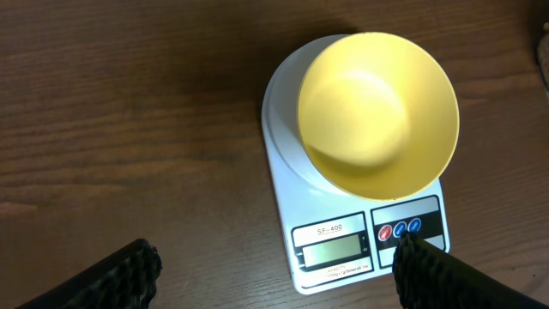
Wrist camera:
1. Find the depth of the pale yellow bowl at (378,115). A rough figure will do.
approximately 10 inches
2. Work out how far left or right the pale yellow bowl is from the claw. A rough figure will do.
3 inches to the right
3. would 3 inches of forward travel leave the gripper short of the white scale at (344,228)
Answer yes or no.
yes
4. I'm aiming for the white scale: left or right from here?
right
